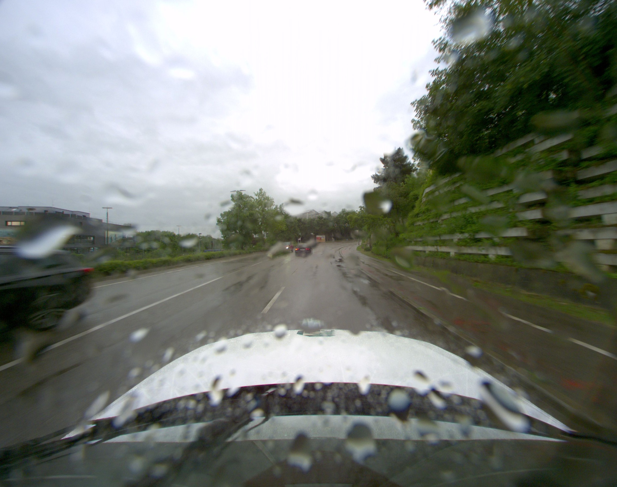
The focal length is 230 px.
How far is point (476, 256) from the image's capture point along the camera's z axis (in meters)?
8.67

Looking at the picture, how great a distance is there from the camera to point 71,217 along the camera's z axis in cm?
7112

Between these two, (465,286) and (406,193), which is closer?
(465,286)

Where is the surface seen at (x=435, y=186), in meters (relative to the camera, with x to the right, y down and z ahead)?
(7.93, -3.59, 14.99)

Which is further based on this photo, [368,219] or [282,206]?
[282,206]

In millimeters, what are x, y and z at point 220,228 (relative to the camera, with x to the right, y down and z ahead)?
(-11876, -1715, 29724)

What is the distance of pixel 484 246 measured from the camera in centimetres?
825

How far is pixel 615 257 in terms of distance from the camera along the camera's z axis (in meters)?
5.08

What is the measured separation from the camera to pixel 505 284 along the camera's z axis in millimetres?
6912

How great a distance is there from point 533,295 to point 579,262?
158 centimetres

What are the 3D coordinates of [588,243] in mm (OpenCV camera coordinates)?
(6991, 33, 5855)

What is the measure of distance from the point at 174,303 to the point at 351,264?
450 inches

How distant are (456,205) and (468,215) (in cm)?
147

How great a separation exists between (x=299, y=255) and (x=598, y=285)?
854 inches

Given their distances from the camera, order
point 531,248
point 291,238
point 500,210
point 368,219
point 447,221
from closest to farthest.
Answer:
point 531,248 < point 500,210 < point 447,221 < point 368,219 < point 291,238

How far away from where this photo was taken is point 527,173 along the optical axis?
737cm

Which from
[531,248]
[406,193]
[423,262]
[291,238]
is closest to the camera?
[531,248]

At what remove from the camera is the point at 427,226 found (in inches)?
516

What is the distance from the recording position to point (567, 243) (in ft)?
20.9

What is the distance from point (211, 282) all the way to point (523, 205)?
1137cm

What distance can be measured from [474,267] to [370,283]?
3.95m

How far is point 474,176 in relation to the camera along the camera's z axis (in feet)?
35.5

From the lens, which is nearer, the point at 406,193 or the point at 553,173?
the point at 553,173
